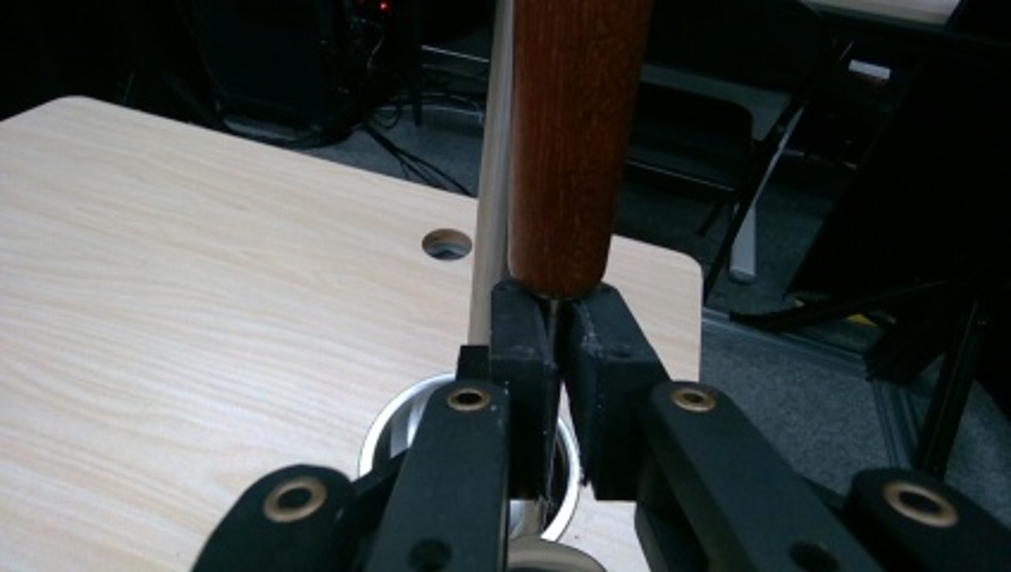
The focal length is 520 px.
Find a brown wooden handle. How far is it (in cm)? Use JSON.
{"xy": [578, 36], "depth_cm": 7.2}
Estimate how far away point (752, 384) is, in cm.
126.6
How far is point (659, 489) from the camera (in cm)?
7.3
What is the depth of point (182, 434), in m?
0.352
